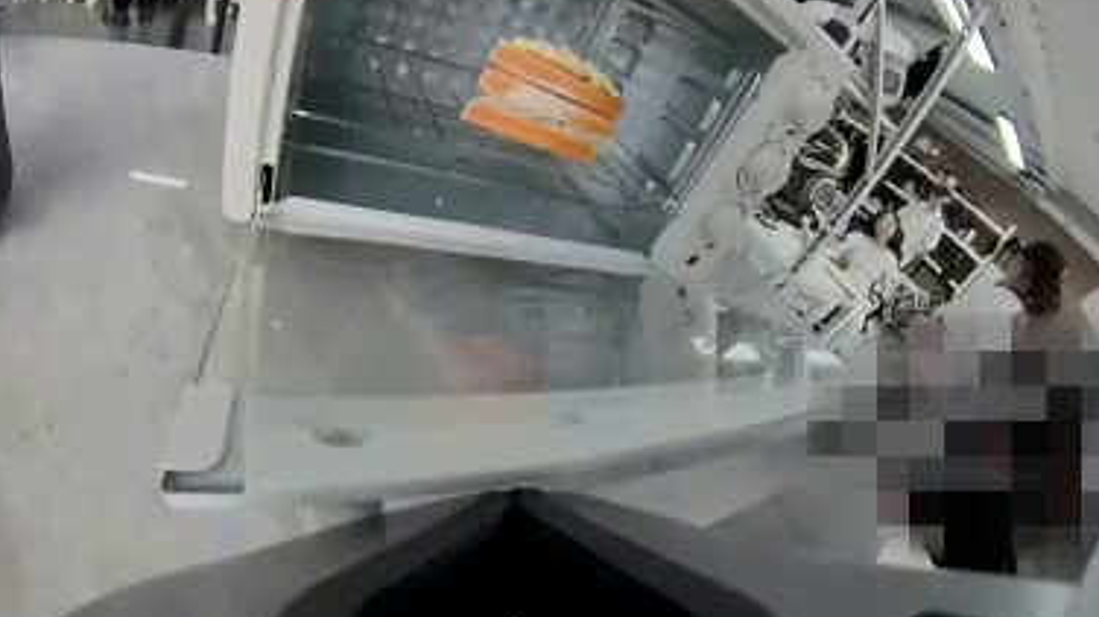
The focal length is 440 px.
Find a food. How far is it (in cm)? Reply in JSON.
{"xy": [545, 97], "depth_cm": 30.1}
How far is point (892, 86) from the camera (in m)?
1.101
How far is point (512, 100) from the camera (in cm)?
29.9
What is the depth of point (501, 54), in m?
0.278
